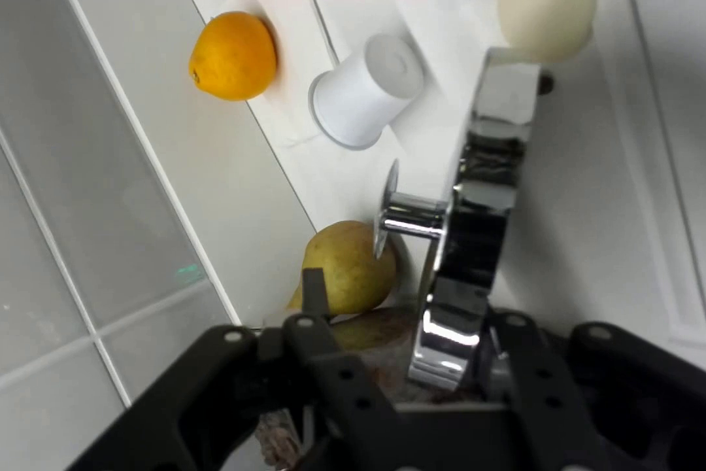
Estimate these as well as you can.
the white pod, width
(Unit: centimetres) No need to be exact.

approx. 4 centimetres

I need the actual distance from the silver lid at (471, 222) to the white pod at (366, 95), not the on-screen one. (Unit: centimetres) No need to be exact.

approx. 13 centimetres

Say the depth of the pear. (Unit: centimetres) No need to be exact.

approx. 32 centimetres

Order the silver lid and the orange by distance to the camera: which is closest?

the silver lid

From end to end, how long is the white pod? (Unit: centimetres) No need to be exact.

approx. 6 centimetres

